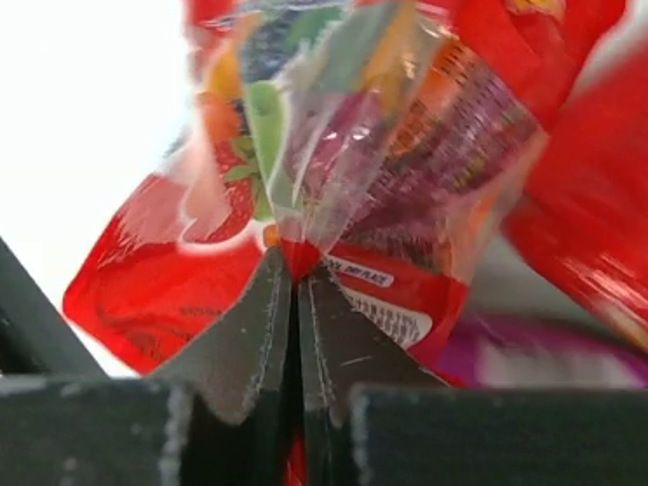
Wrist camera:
- point 469,44 depth (from camera) (centimeters): 15.1
- viewer distance to point 518,124 (centimeters): 16.8
- point 281,21 distance to camera (centimeters): 15.5
- point 67,136 depth (from camera) (centimeters): 28.7
- distance from camera to point 244,183 (centimeters): 15.5
- point 359,68 depth (centimeters): 14.0
- measured depth of point 202,307 (centimeters): 15.4
